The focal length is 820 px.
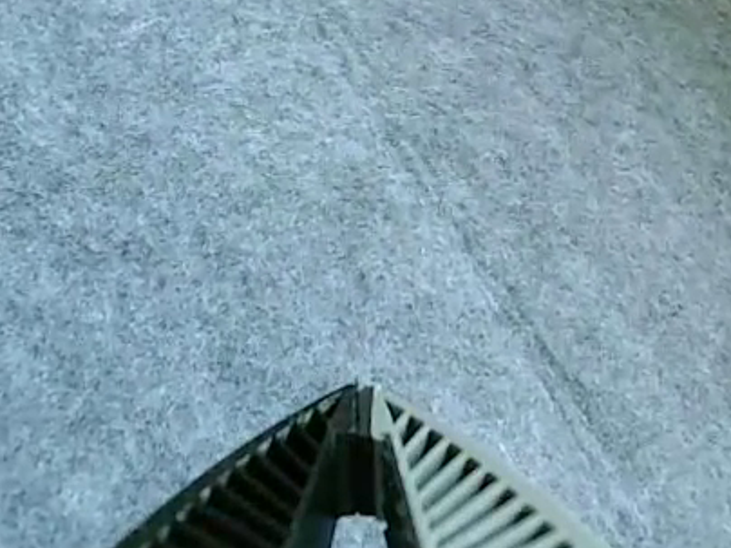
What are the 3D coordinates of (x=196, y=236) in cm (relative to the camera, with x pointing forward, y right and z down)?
(18.4, -3.8, -0.8)

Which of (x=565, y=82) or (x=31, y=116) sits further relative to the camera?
(x=565, y=82)

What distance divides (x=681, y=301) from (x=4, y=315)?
0.176 m

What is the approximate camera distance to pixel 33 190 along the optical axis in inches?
6.87

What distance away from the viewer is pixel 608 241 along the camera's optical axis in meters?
0.233

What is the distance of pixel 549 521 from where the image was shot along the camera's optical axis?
3.71 inches

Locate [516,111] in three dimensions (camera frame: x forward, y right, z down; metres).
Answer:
(0.241, 0.045, -0.048)

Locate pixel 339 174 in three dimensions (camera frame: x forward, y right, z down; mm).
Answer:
(206, -7, -25)

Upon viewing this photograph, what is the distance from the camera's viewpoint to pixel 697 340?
0.229 m

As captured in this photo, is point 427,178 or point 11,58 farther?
point 427,178

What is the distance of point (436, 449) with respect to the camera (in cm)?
11.0

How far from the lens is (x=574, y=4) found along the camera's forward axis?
275 mm

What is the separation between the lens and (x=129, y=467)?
15.7cm

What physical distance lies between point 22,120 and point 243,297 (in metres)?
0.061

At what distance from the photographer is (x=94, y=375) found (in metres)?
0.163

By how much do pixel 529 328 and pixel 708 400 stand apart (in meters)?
0.057

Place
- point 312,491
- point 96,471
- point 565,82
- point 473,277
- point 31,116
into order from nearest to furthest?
point 312,491 < point 96,471 < point 31,116 < point 473,277 < point 565,82

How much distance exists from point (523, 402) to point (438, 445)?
0.303 ft

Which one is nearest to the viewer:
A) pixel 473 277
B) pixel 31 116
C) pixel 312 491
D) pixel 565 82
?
pixel 312 491

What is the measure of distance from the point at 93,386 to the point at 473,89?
0.137m

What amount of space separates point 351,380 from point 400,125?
0.249 ft

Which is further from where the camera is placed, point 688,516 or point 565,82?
point 565,82

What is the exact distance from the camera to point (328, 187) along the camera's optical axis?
0.667 ft
